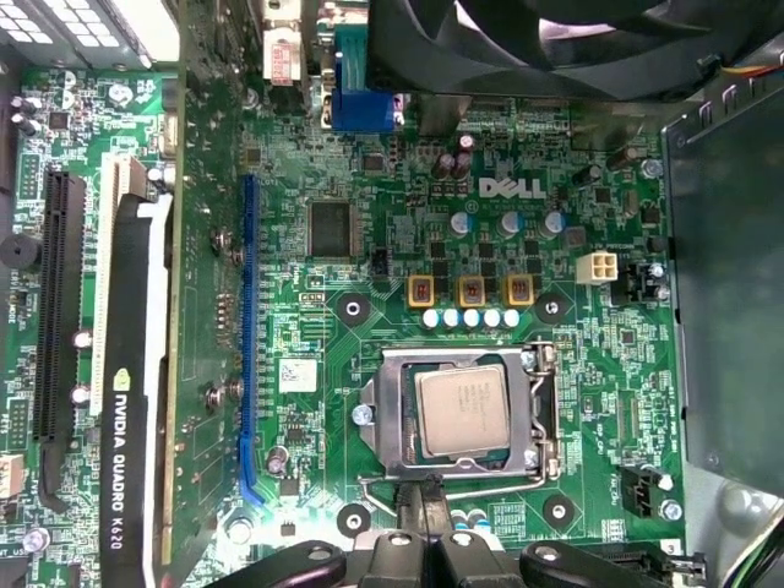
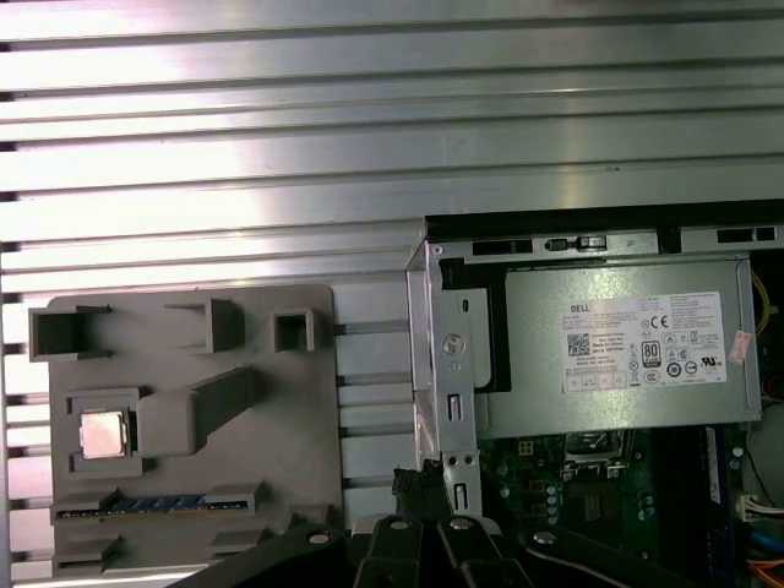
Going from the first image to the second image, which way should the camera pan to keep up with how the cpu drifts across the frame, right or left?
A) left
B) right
A
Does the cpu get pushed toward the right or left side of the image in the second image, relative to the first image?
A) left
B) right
A
